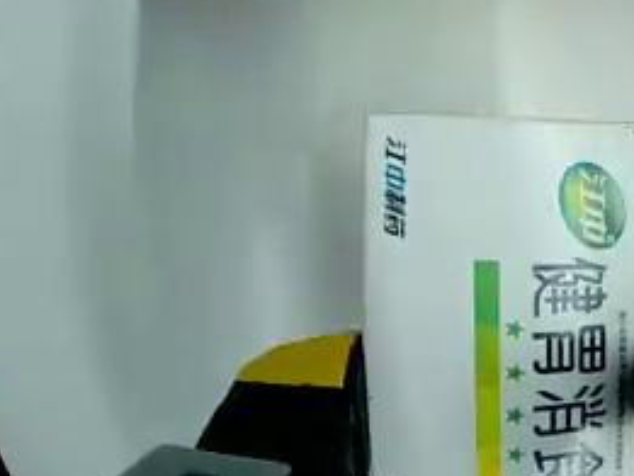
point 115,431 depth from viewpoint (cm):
22
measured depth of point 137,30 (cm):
18
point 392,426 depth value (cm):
10
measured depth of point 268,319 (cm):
20
